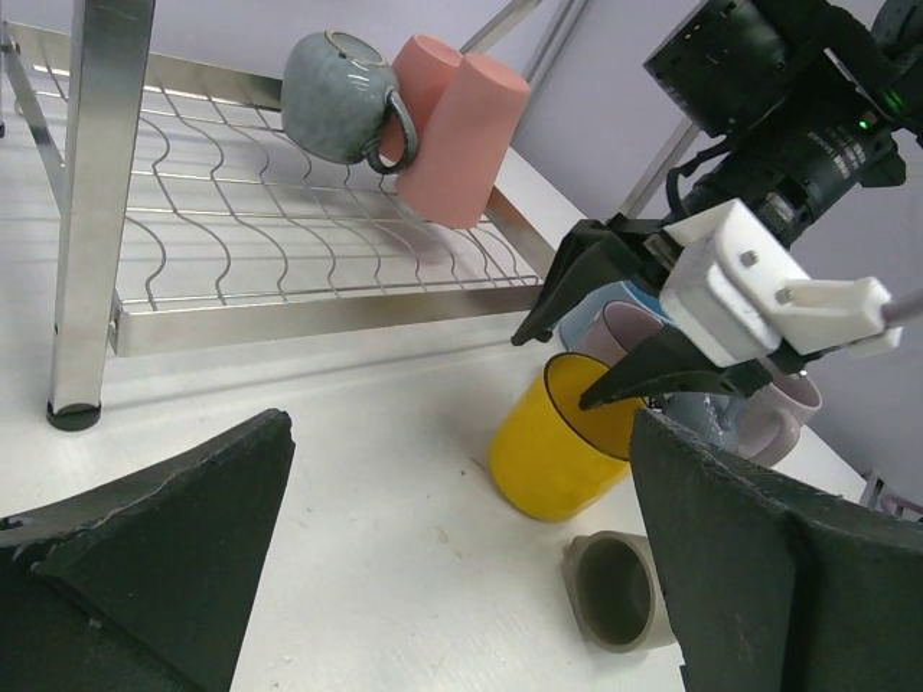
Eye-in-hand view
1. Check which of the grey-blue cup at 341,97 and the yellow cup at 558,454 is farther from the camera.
grey-blue cup
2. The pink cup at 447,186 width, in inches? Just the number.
2.7
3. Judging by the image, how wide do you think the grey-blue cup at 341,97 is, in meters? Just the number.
0.106
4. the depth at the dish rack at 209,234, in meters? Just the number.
0.433
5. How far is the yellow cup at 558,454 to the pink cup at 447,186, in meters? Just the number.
0.260
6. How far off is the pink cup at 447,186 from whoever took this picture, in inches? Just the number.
19.1
